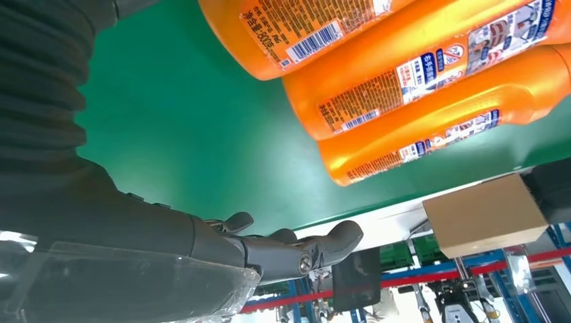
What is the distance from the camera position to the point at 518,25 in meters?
0.178

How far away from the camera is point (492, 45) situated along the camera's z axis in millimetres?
186

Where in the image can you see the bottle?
(431, 67)

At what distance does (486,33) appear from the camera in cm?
17.9
